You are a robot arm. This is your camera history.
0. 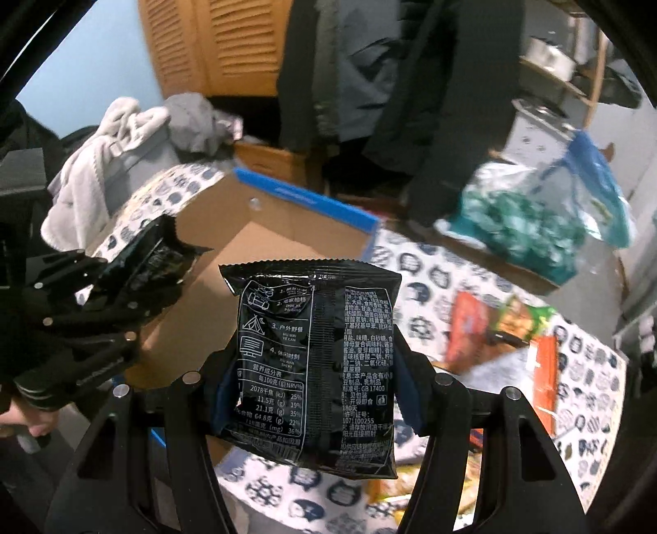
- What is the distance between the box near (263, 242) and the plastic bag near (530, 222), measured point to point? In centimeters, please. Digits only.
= 48.4
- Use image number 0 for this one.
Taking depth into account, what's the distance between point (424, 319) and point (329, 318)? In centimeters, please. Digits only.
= 24.5
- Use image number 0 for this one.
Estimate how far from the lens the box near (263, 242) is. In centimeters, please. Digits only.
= 39.3
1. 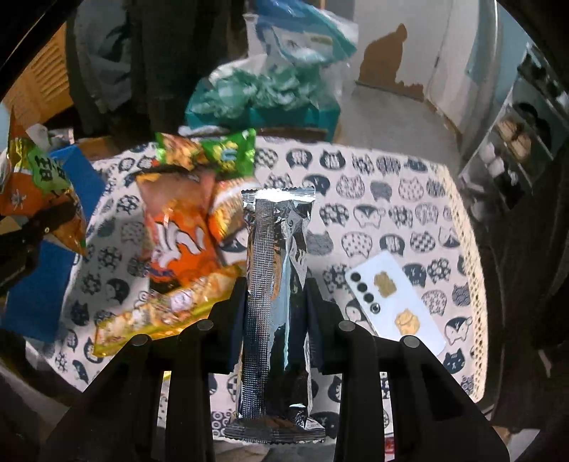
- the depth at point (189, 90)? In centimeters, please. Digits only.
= 40.8
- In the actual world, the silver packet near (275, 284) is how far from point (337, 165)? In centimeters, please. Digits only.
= 25.7
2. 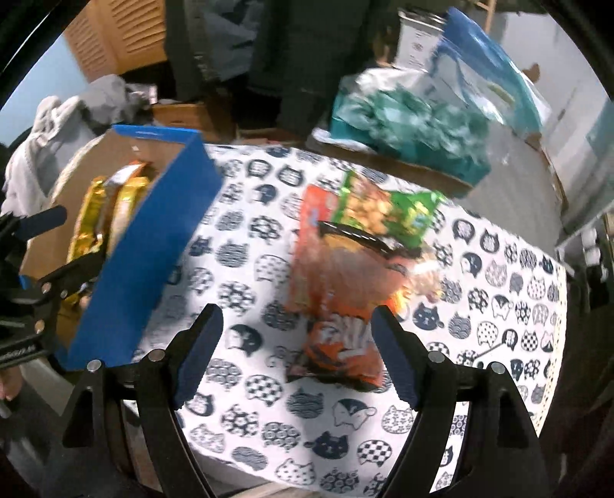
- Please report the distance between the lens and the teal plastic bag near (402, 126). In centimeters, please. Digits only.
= 31.0
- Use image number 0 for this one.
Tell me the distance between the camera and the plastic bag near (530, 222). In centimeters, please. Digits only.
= 34.1
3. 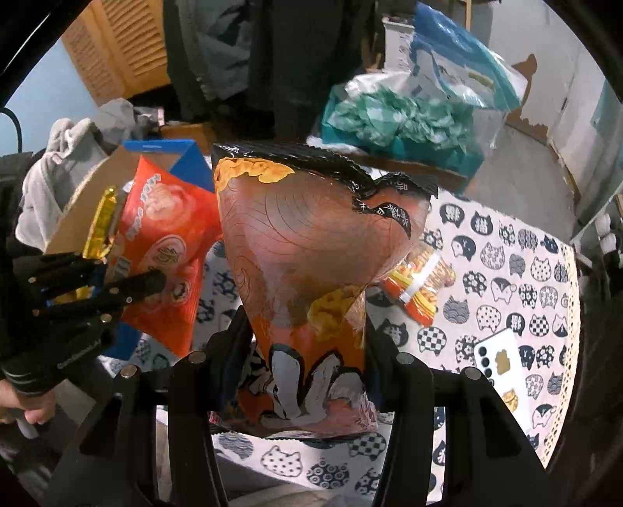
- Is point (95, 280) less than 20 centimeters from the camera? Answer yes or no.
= yes
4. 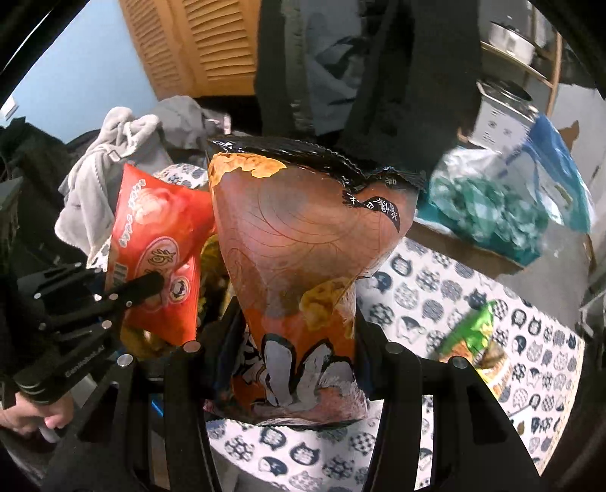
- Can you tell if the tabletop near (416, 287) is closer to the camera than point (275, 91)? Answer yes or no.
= yes
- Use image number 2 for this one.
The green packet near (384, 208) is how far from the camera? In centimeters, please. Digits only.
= 21.4
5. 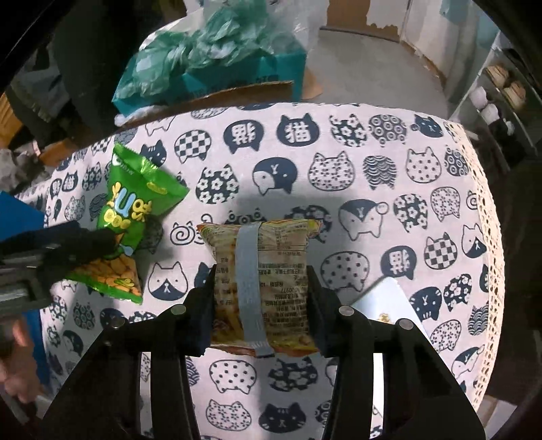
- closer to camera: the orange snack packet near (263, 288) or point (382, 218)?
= orange snack packet near (263, 288)
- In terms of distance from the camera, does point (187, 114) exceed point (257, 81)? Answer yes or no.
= no
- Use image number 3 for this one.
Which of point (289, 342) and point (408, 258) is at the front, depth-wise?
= point (289, 342)
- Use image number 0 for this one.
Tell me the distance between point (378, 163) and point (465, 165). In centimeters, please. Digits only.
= 23.5
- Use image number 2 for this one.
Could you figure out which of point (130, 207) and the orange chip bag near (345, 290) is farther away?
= point (130, 207)
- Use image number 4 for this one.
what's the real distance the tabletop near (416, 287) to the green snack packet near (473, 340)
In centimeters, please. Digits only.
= 12.4
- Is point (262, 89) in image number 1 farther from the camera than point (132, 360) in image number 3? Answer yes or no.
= yes
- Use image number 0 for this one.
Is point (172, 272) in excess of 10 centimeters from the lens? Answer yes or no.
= yes
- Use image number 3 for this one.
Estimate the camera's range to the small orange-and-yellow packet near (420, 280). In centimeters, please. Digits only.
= 22.3
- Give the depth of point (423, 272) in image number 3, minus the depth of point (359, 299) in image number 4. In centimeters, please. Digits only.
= -9.0
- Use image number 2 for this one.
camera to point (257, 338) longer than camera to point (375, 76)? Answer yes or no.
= no
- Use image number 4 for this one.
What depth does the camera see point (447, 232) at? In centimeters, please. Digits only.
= 40.9
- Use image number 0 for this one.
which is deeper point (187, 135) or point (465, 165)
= point (187, 135)
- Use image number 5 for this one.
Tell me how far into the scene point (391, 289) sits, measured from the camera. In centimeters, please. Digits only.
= 14.1
